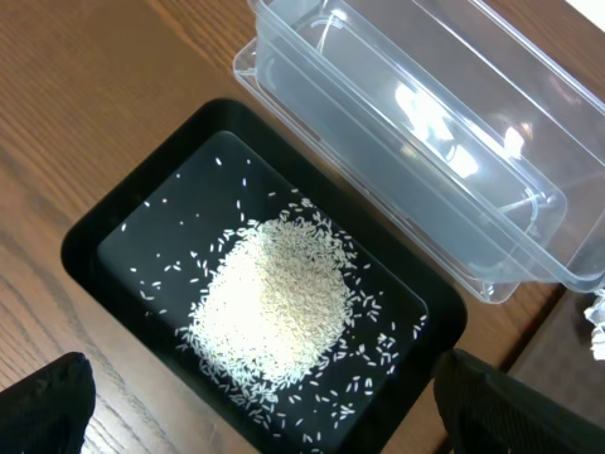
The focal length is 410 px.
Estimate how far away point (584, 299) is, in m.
0.366
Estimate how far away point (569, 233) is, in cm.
32.3
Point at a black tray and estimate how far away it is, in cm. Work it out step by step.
Pixel: (173, 227)
Endpoints: (133, 171), (405, 413)
Apparent size = sqrt((405 - 133)^2 + (413 - 171)^2) = 364 px
Actual size: about 28.8 cm
Depth = focal length * actual size / apparent size = 410 * 28.8 / 364 = 32.4 cm
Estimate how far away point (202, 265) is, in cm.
33.6
